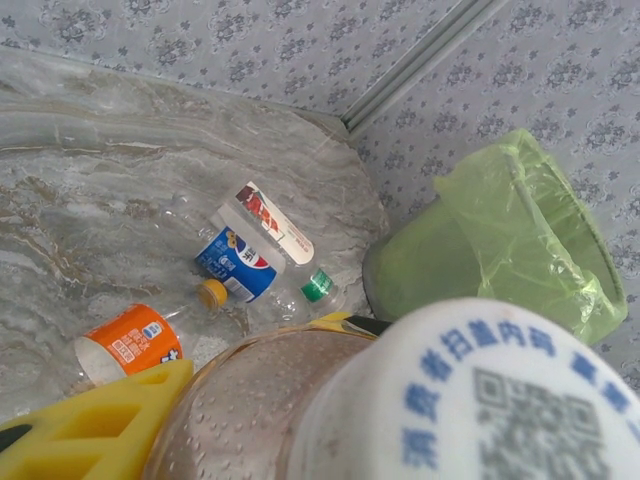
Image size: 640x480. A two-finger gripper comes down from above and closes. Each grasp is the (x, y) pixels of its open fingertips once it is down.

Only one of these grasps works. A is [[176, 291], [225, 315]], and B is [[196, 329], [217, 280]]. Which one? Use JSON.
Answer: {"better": "A", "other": "blocked"}

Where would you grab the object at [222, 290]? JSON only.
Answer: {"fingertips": [[186, 282], [218, 321]]}

